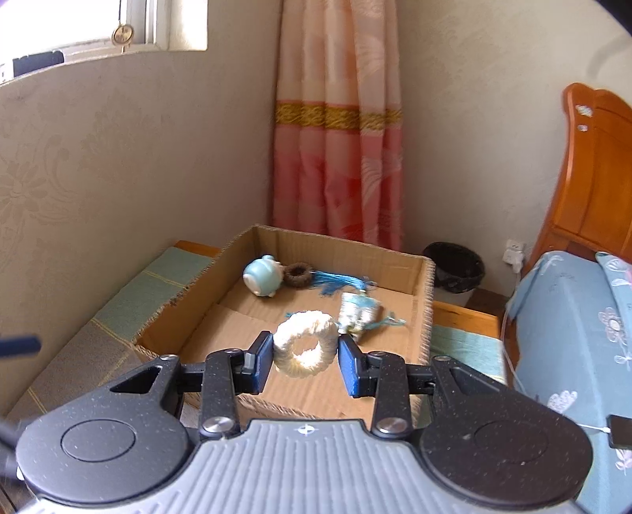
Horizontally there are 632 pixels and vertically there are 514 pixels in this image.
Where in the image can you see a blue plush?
(262,280)

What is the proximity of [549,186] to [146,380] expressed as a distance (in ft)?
4.092

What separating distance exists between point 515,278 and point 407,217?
0.566 meters

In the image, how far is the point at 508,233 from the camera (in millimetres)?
969

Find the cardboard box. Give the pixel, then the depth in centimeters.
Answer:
[428,292], 29.9 centimeters

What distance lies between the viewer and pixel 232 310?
35.0 centimetres

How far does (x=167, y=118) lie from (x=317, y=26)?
1.469 feet

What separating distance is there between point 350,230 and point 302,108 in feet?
1.170

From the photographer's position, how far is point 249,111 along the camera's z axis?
24.12 inches

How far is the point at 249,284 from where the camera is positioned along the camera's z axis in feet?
1.190

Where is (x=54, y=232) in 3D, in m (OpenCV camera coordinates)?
(-0.331, -0.052, 0.279)

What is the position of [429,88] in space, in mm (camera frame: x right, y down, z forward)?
(431, -636, 814)

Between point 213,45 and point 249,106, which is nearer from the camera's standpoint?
point 213,45

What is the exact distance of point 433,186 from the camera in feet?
3.294

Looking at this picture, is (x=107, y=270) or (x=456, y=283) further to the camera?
(x=456, y=283)

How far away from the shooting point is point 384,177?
0.811m

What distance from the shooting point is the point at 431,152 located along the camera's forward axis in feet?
3.091

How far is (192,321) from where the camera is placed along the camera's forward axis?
1.046 ft

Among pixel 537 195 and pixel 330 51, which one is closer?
pixel 330 51
